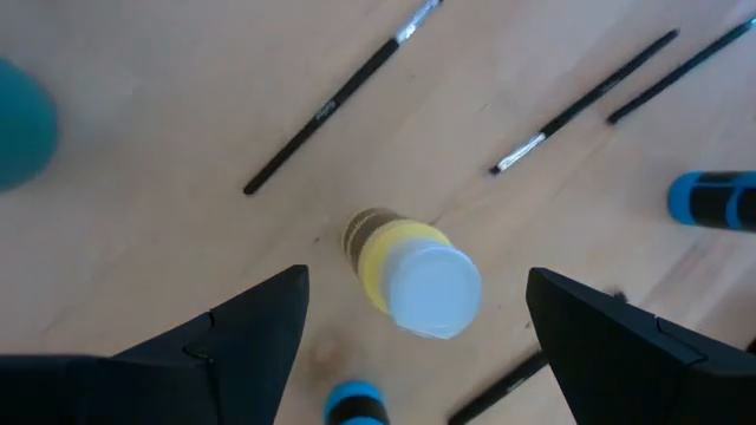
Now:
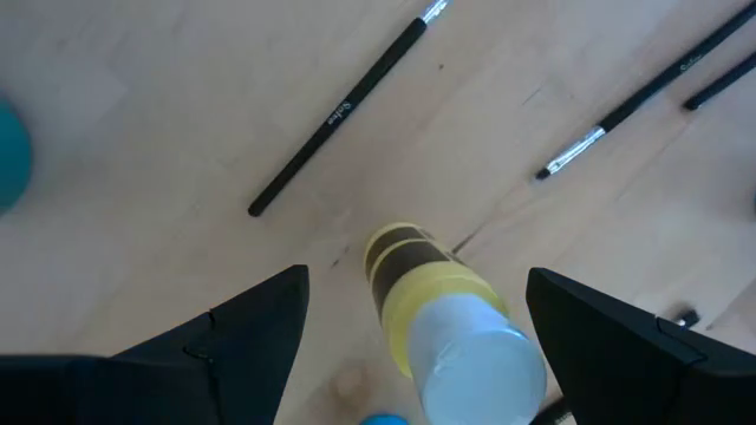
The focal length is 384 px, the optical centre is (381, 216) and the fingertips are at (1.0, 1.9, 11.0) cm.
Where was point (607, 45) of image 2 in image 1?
[545, 68]
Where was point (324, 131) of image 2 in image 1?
[312, 125]
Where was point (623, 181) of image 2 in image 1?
[560, 180]
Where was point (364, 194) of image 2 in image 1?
[344, 180]
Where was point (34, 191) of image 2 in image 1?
[54, 165]
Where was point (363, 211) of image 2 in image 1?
[343, 196]
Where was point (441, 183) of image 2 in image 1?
[410, 174]
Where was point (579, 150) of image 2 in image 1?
[524, 152]
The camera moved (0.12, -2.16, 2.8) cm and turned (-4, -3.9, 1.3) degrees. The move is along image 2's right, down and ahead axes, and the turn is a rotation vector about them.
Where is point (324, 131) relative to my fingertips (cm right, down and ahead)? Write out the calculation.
Match in image 1: (312, 125)
Lens distortion: small
Corrected for the turn = (312, 125) rotated by (4, 3.9, -1.3) degrees = (335, 99)
Shift in y = 99 - 131 = -32 px
Pixels from centre = 99 - 216 = -117 px
Depth = (focal length * move down - pixels from centre * move ahead) / shift = (384 * (-2.16) - (-117) * 2.8) / (-32) = (-829.44 - (-327.6)) / (-32) = -501.84 / (-32) = 15.7 cm
Right of the camera = (x - centre x) * depth / focal length = (324 - 381) * 15.7 / 384 = -2.3 cm
Down from the camera = (y - centre y) * depth / focal length = (131 - 216) * 15.7 / 384 = -3.5 cm
From the fingertips = (right, down, depth) - fingertips = (-2.3, -3.5, 15.7) - (1.0, 1.9, 11.0) = (-3.3, -5.4, 4.7) cm
Would closing now pinch that exact spot? no
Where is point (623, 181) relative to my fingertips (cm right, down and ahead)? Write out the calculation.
Match in image 1: (560, 180)
Lens distortion: small
Corrected for the turn = (560, 180) rotated by (4, 3.9, -1.3) degrees = (594, 146)
Shift in y = 146 - 181 = -35 px
Pixels from centre = 146 - 216 = -70 px
Depth = (focal length * move down - pixels from centre * move ahead) / shift = (384 * (-2.16) - (-70) * 2.8) / (-35) = (-829.44 - (-196)) / (-35) = -633.44 / (-35) = 18.1 cm
Right of the camera = (x - centre x) * depth / focal length = (623 - 381) * 18.1 / 384 = 11.4 cm
Down from the camera = (y - centre y) * depth / focal length = (181 - 216) * 18.1 / 384 = -1.6 cm
From the fingertips = (right, down, depth) - fingertips = (11.4, -1.6, 18.1) - (1.0, 1.9, 11.0) = (10.4, -3.5, 7.1) cm
Would closing now pinch that exact spot? no
